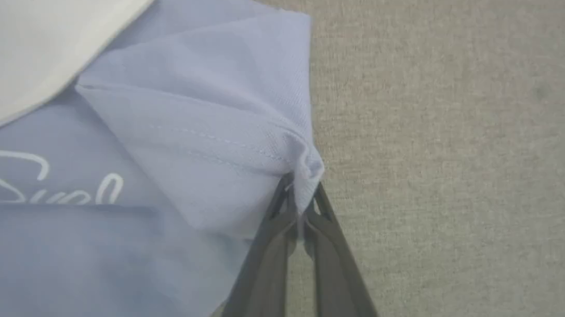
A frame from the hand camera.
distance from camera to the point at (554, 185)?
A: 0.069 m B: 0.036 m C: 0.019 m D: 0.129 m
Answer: D: 0.129 m
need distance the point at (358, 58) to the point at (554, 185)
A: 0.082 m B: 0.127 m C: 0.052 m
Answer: B: 0.127 m
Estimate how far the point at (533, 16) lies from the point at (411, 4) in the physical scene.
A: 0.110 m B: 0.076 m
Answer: B: 0.076 m
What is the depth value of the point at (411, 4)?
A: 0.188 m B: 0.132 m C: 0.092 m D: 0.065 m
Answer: B: 0.132 m
